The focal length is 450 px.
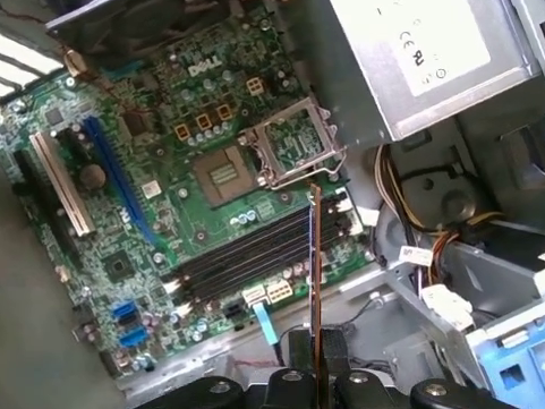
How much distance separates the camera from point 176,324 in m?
0.370

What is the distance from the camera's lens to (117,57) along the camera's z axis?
0.289 m

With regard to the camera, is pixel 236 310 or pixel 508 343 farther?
pixel 236 310

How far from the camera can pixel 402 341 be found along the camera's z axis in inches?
13.09

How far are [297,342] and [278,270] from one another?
209 millimetres

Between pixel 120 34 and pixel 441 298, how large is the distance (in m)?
0.243

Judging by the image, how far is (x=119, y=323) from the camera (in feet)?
1.190

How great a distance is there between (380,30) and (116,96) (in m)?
0.226

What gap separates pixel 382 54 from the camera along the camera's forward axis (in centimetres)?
21.8

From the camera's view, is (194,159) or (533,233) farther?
(194,159)

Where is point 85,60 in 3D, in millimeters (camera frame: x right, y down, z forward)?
(-138, -106, 332)

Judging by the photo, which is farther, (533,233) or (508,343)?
(533,233)

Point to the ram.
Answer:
(316, 262)

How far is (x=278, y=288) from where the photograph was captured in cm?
36.0

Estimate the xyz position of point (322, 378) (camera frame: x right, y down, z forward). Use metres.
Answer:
(0.015, 0.053, 0.135)

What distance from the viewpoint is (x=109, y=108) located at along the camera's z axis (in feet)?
1.176

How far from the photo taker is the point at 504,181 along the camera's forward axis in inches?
13.17

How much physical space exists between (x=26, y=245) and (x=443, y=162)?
343 millimetres
